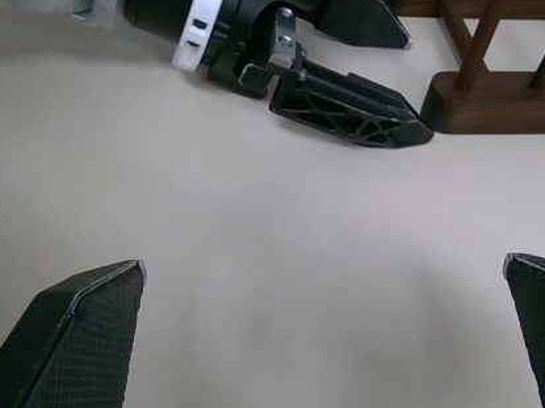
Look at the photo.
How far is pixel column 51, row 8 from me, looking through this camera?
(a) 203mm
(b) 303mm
a
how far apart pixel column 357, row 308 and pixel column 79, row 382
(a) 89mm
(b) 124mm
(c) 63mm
b
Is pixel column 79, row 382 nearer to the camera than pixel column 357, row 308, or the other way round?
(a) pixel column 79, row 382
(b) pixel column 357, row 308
a
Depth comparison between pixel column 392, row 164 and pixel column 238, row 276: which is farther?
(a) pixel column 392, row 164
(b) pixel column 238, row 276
a
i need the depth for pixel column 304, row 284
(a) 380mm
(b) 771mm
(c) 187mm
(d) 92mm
c
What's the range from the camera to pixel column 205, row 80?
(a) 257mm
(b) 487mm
a
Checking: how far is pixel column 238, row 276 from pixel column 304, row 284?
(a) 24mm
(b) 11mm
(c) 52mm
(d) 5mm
a
